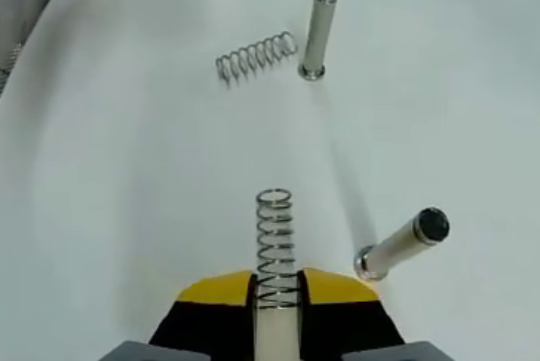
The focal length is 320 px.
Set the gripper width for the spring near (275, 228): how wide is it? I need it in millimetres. roughly 16 mm
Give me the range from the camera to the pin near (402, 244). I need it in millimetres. roughly 89 mm
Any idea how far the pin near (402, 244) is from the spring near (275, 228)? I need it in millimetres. roughly 61 mm
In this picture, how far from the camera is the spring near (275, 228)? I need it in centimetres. roughly 13.5 cm
